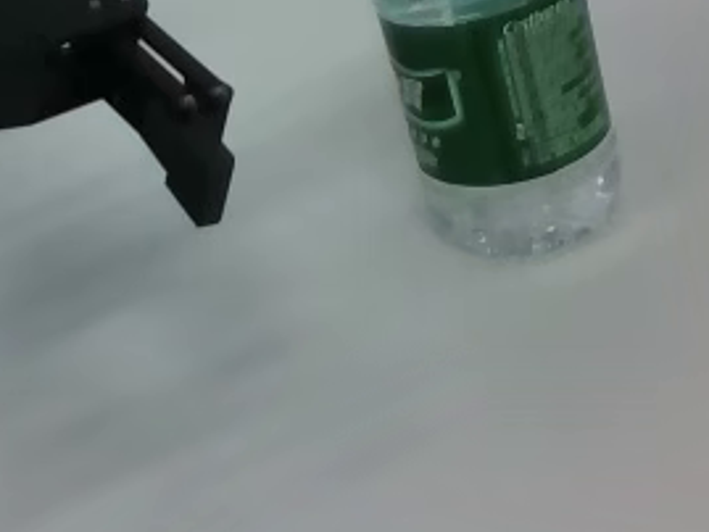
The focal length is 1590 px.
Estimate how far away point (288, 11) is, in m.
0.719
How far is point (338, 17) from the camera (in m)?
0.695
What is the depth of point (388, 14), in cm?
46.5
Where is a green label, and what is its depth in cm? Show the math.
Position in the image: (507, 88)
Endpoints: (408, 115), (597, 65)
Apparent size = sqrt((597 - 408)^2 + (115 - 65)^2) = 196 px
Real size: about 5.6 cm
Distance from the camera = focal length * real size / apparent size = 1590 * 5.6 / 196 = 45.4 cm
